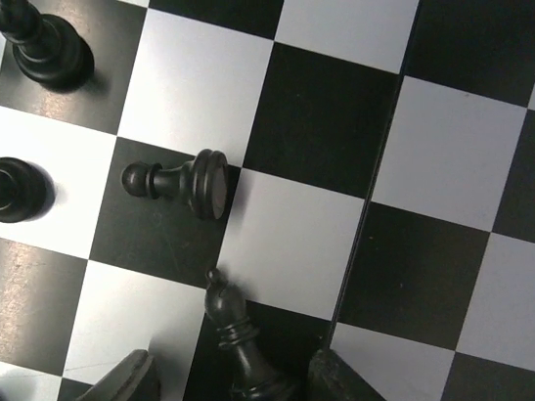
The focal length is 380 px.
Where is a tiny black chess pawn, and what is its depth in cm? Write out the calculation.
Location: (53, 56)
Edges: (14, 58), (62, 19)
Apparent size = sqrt((62 - 14)**2 + (58 - 19)**2) = 62 px
True size ~ 1.4 cm
Depth = focal length * true size / apparent size = 380 * 1.4 / 62 = 8.6 cm
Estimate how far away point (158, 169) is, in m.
0.09
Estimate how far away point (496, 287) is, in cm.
9.6
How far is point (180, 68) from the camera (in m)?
0.09
